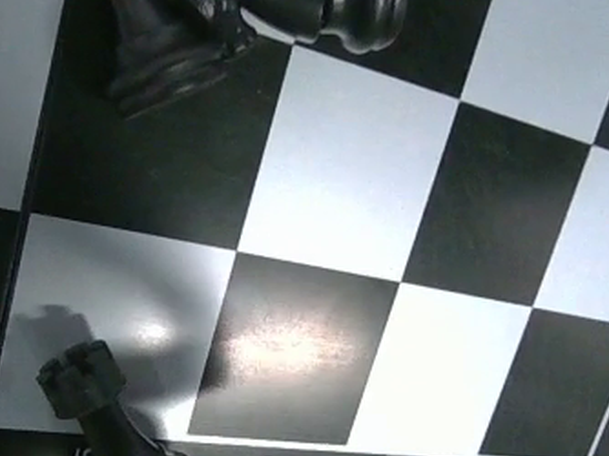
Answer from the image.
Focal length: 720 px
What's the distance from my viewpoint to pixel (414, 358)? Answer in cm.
13.2 cm from the camera.
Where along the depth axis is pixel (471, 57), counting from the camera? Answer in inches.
Roughly 4.8 in from the viewpoint.
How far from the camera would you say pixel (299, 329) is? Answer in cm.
Depth: 11.9 cm.
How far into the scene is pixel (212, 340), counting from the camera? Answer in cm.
Roughly 11.2 cm from the viewpoint.
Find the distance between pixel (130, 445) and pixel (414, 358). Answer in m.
I get 0.057 m.
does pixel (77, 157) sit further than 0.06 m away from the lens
yep
